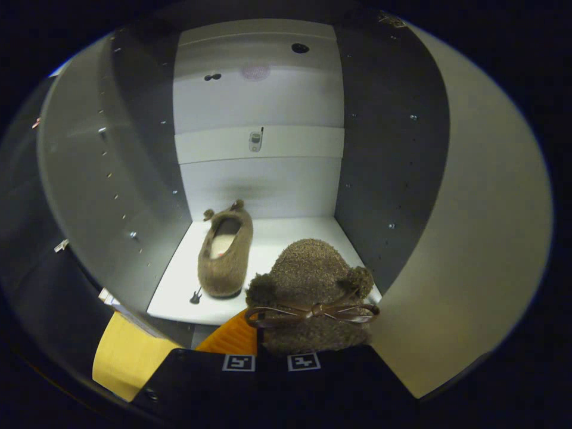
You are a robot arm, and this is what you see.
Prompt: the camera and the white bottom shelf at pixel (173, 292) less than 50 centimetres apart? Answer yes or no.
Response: Yes

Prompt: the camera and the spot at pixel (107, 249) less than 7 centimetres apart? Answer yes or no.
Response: No

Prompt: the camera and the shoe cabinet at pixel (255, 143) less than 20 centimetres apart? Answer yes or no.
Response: No

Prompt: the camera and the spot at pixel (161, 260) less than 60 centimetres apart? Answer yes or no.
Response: Yes

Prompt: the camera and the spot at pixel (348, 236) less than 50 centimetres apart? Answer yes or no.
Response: Yes

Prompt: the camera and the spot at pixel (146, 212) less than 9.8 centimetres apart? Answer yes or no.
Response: No

